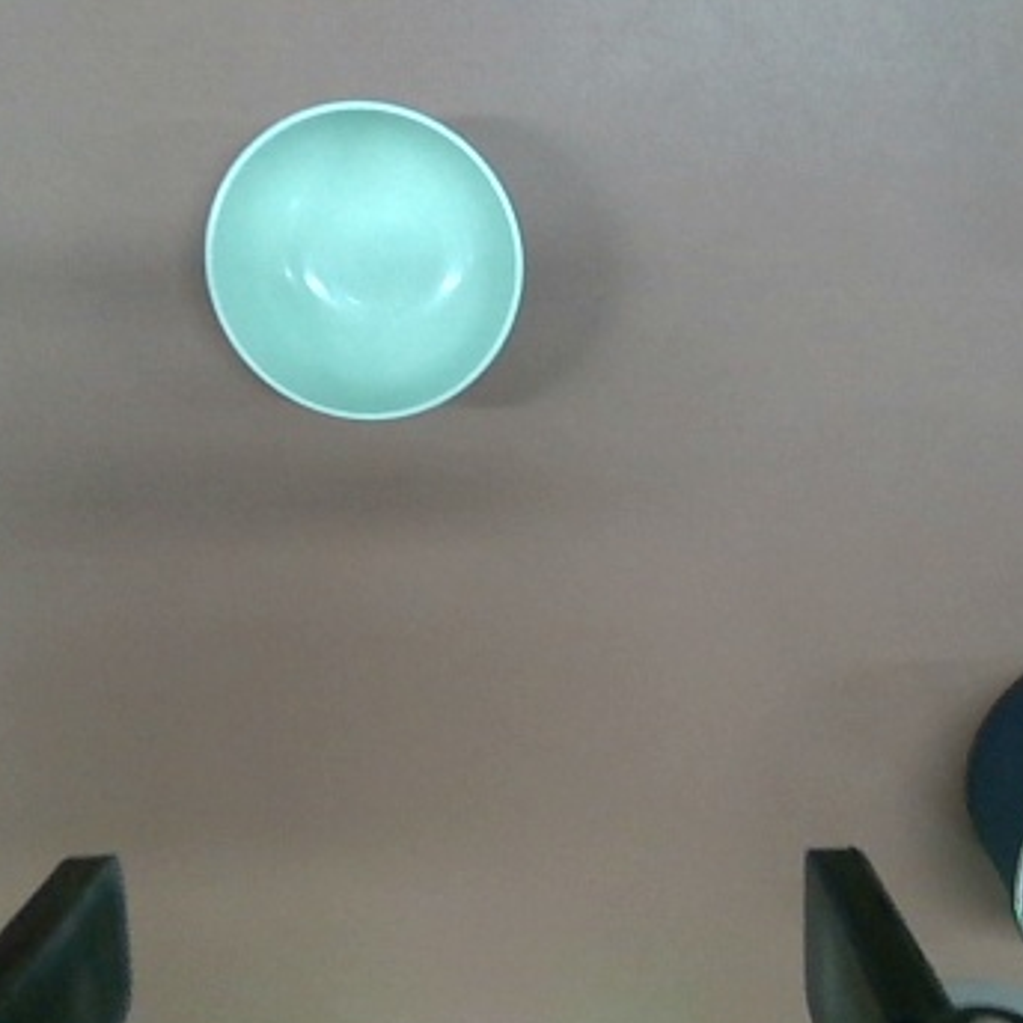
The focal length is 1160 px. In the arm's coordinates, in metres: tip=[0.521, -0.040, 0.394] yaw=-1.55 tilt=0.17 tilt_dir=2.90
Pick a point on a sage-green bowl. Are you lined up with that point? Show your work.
Sage-green bowl: pixel (364, 263)
Going straight down, the gripper lands at: (549, 341)
Offset right in the picture ≈ -0.083 m
Offset up in the picture ≈ 0.040 m
Picture right, in the arm's axes = (cos(yaw), sin(yaw)) = (cos(-1.55), sin(-1.55)) = (0.021, -1.000)
Picture up, in the arm's axes = (-sin(yaw), cos(yaw)) = (1.000, 0.021)
Move = offset right × picture right + offset up × picture up = -0.083 × (0.021, -1.000) + 0.040 × (1.000, 0.021) = (0.038, 0.084) m
Target = tip + move = (0.521, -0.040) + (0.038, 0.084) = (0.559, 0.044) m
Distance to move = √(0.038² + 0.084²) = 0.092 m
Lined up (within 0.02 m)? 0.092 ≥ 0.02, so no
